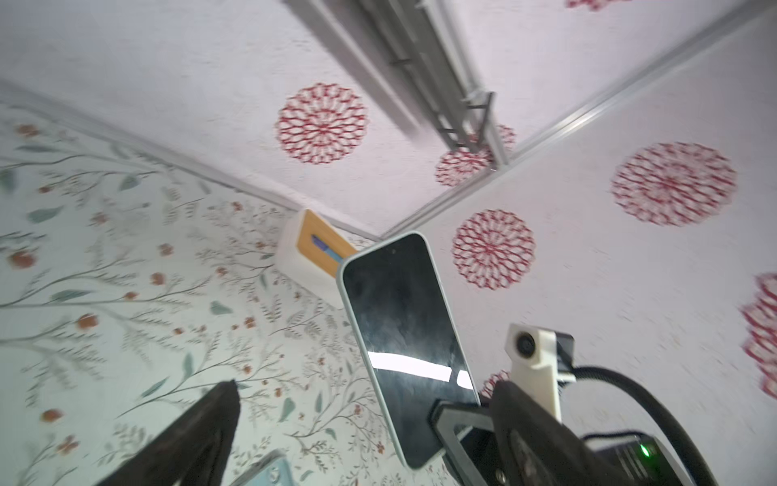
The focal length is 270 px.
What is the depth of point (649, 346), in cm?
53.9
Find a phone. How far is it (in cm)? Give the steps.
Location: (398, 312)
Edges: (366, 367), (457, 335)
Size in the image = sqrt((457 - 366)^2 + (367 - 335)^2) = 96 px
Physical size: about 7.4 cm
Distance from the camera = focal length * physical size / size in the image = 270 * 7.4 / 96 = 20.8 cm
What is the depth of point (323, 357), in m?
0.477
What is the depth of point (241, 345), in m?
0.376
